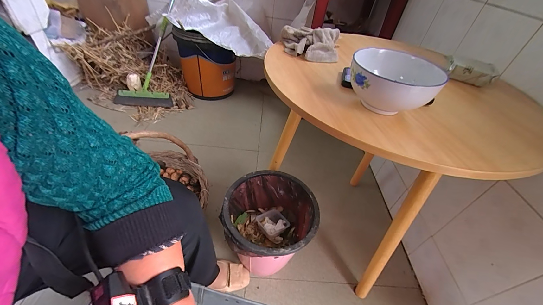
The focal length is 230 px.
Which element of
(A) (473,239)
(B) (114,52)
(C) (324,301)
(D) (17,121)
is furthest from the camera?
(B) (114,52)

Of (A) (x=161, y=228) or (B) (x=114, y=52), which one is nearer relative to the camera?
(A) (x=161, y=228)

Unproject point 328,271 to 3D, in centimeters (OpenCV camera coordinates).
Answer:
(19.6, 41.6, 80.1)

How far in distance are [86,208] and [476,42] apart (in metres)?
1.20

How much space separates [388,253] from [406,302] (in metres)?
0.32

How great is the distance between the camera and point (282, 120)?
4.691 ft

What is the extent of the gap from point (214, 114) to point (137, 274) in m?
1.29

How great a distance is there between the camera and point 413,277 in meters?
0.82

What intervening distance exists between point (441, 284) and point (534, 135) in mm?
553

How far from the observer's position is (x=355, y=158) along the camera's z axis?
4.116 ft

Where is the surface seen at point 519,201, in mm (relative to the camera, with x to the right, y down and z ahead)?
(569, 111, 528)

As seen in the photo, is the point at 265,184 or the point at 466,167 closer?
the point at 466,167

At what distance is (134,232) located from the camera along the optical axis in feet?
0.89

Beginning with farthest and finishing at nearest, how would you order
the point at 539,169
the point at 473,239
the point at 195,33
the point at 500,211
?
the point at 195,33 > the point at 473,239 > the point at 500,211 > the point at 539,169

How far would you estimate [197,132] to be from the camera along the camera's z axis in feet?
4.36

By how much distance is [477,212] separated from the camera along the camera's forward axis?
62.6 centimetres

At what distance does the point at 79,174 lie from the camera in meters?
0.23

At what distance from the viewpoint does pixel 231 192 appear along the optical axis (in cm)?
65.6

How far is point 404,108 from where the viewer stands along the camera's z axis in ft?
1.18

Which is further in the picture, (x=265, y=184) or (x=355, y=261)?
(x=355, y=261)

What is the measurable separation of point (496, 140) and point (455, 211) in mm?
425

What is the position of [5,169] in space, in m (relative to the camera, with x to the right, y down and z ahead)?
(-0.174, 0.011, 0.150)

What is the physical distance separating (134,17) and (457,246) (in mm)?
2035
